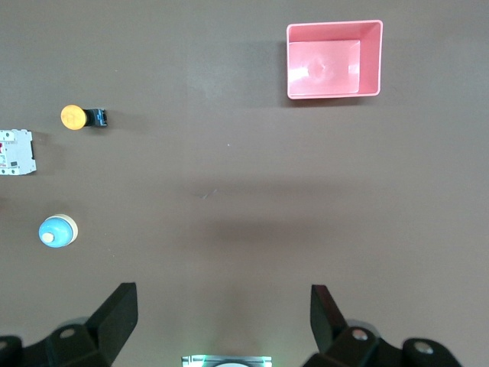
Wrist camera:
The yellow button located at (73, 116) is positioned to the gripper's left.
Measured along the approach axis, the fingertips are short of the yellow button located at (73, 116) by 31.9 cm.
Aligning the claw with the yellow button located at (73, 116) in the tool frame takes 25.9 cm left and 13.2 cm up.
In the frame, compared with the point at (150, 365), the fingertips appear higher.
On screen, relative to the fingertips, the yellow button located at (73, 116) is higher.
